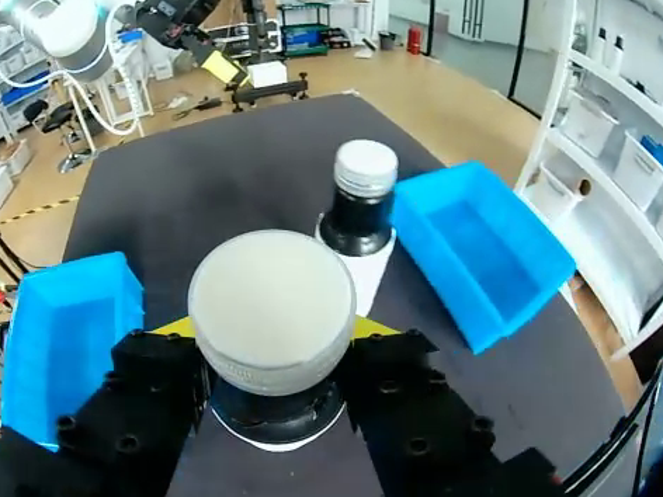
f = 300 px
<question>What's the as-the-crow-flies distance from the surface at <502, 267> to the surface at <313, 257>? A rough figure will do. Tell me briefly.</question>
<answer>roughly 375mm</answer>
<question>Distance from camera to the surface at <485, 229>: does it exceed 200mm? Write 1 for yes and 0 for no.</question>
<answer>1</answer>
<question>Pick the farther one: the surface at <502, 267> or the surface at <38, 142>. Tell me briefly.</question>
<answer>the surface at <38, 142></answer>
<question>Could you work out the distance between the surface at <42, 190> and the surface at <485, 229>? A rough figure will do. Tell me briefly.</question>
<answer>approx 2654mm</answer>
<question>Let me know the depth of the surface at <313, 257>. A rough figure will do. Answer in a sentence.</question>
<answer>I'd say 83mm.</answer>
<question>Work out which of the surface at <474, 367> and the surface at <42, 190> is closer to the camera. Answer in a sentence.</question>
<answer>It's the surface at <474, 367>.</answer>
